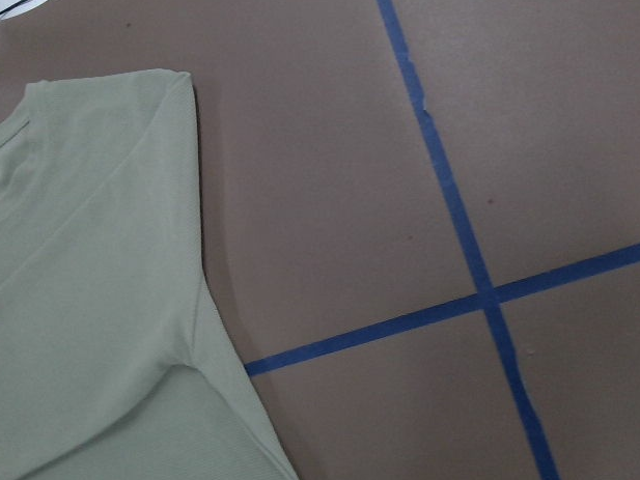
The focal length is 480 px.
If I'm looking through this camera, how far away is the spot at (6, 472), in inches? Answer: 15.1
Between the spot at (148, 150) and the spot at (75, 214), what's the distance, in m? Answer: 0.089
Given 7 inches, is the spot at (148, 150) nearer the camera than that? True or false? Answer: false
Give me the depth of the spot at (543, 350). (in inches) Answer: 11.0
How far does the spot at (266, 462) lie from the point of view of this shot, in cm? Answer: 31.9
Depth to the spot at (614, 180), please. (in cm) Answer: 28.3
